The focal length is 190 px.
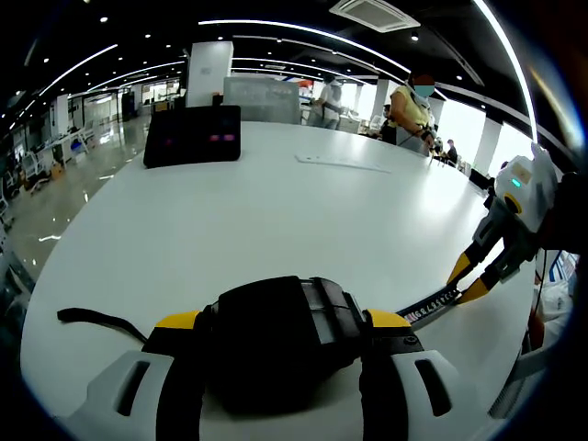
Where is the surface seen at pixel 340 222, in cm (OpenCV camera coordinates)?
(7.3, -0.3, 26.9)

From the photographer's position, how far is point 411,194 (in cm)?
41.9

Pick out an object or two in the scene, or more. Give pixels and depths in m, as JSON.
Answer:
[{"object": "blade", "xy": [427, 308], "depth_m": 0.150}, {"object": "case", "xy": [286, 335], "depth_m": 0.065}]

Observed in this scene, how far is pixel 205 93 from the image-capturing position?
351.7cm

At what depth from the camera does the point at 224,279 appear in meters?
0.168

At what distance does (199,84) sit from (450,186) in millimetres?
4989

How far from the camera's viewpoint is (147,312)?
122mm

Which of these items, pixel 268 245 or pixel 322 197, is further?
pixel 322 197

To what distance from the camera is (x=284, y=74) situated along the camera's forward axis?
16.534 feet

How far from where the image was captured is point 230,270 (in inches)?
7.00

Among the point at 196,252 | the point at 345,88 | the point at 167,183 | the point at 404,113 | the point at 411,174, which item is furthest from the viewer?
the point at 345,88

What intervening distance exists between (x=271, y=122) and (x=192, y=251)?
3.376 feet

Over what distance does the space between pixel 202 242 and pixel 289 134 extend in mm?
642

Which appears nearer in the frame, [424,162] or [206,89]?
[424,162]

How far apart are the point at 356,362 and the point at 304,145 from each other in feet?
1.958

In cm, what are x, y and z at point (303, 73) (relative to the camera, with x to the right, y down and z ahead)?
(48.1, -503.4, 499.8)

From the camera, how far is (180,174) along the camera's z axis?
0.330 meters

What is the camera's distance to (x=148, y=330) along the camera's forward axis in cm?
11.0
